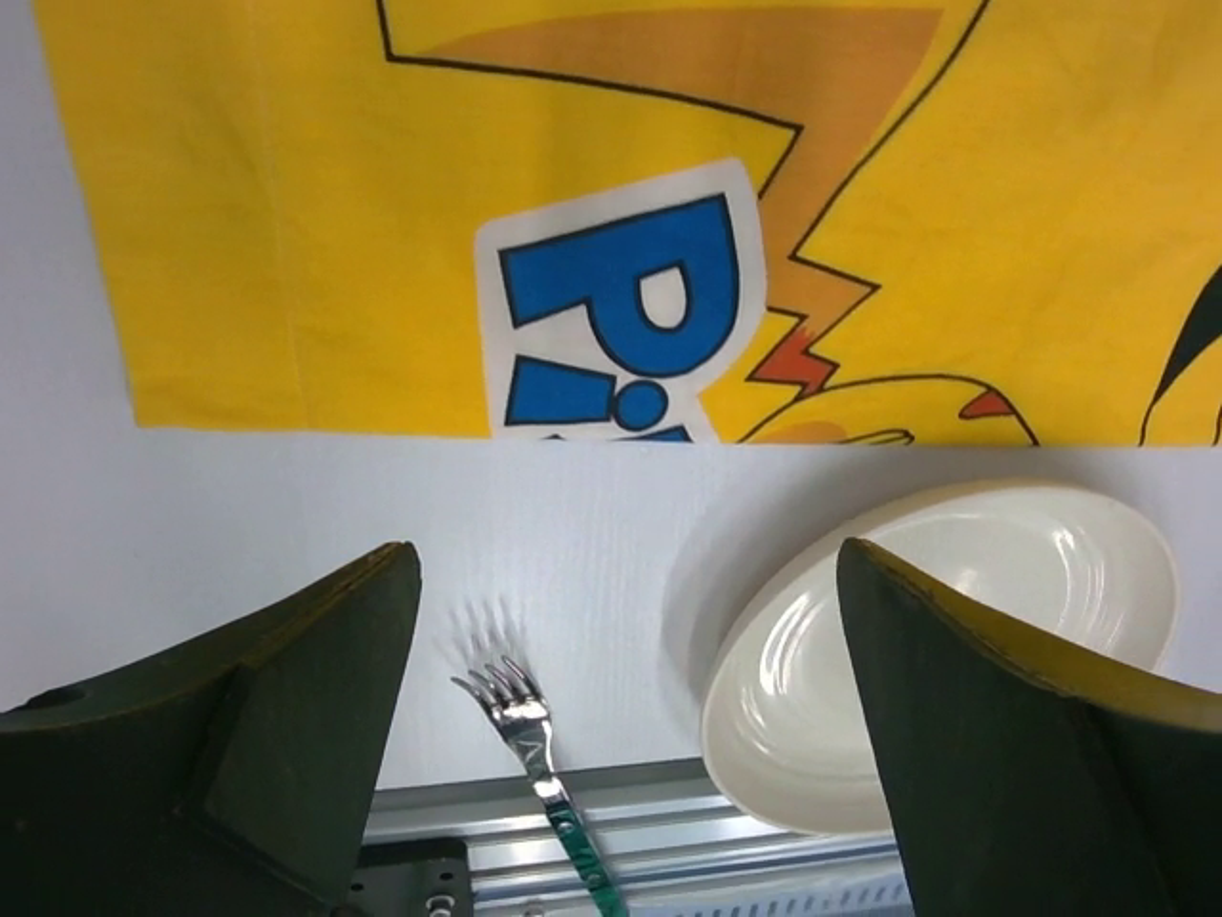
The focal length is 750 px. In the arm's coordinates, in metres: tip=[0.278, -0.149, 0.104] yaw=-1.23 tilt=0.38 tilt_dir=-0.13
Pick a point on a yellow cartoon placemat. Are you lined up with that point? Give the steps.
Yellow cartoon placemat: pixel (722, 220)
Going straight down, the gripper lands at: (575, 375)
Error right in the picture ≈ 0.043 m
Error up in the picture ≈ 0.044 m
Picture right, in the arm's axes = (cos(yaw), sin(yaw)) = (cos(-1.23), sin(-1.23)) = (0.334, -0.942)
Picture up, in the arm's axes = (-sin(yaw), cos(yaw)) = (0.942, 0.334)
Move = error right * picture right + error up * picture up = 0.043 * (0.334, -0.942) + 0.044 * (0.942, 0.334) = (0.056, -0.026) m
Target = tip + move = (0.278, -0.149) + (0.056, -0.026) = (0.334, -0.175) m
Distance to move = sqrt(0.056^2 + (-0.026)^2) = 0.062 m
Lined up (within 0.02 m)? 0.062 >= 0.02, so no
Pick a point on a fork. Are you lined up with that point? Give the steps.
Fork: pixel (506, 692)
Going straight down, the gripper lands at: (575, 375)
Error right in the picture ≈ -0.032 m
Error up in the picture ≈ -0.139 m
Picture right, in the arm's axes = (cos(yaw), sin(yaw)) = (cos(-1.23), sin(-1.23)) = (0.334, -0.942)
Picture up, in the arm's axes = (-sin(yaw), cos(yaw)) = (0.942, 0.334)
Move = error right * picture right + error up * picture up = -0.032 * (0.334, -0.942) + (-0.139) * (0.942, 0.334) = (-0.142, -0.016) m
Target = tip + move = (0.278, -0.149) + (-0.142, -0.016) = (0.136, -0.165) m
Distance to move = sqrt((-0.142)^2 + (-0.016)^2) = 0.143 m
Lined up (within 0.02 m)? 0.143 >= 0.02, so no
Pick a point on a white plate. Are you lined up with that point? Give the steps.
White plate: pixel (1058, 554)
Going straight down, the gripper lands at: (575, 375)
Error right in the picture ≈ 0.195 m
Error up in the picture ≈ -0.098 m
Picture right, in the arm's axes = (cos(yaw), sin(yaw)) = (cos(-1.23), sin(-1.23)) = (0.334, -0.942)
Picture up, in the arm's axes = (-sin(yaw), cos(yaw)) = (0.942, 0.334)
Move = error right * picture right + error up * picture up = 0.195 * (0.334, -0.942) + (-0.098) * (0.942, 0.334) = (-0.027, -0.216) m
Target = tip + move = (0.278, -0.149) + (-0.027, -0.216) = (0.251, -0.365) m
Distance to move = sqrt((-0.027)^2 + (-0.216)^2) = 0.218 m
Lined up (within 0.02 m)? 0.218 >= 0.02, so no
